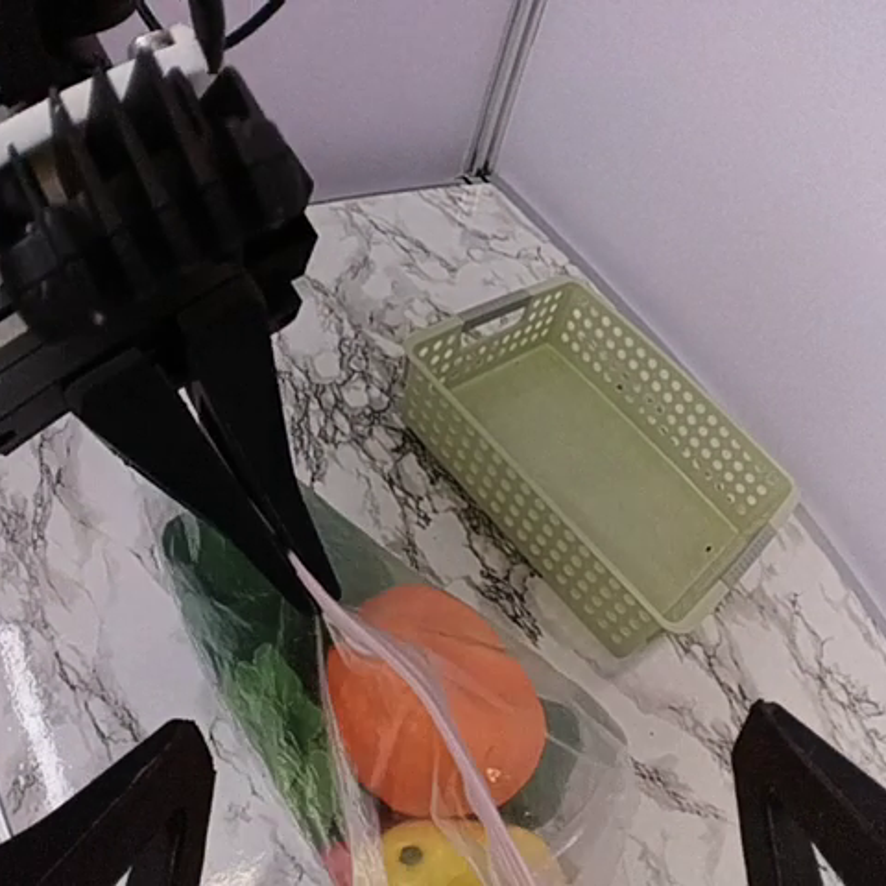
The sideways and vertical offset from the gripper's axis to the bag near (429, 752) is 11 millimetres to the left and 52 millimetres down.
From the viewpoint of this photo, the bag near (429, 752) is 151 millimetres away.
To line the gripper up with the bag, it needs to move 11 millimetres to the left.
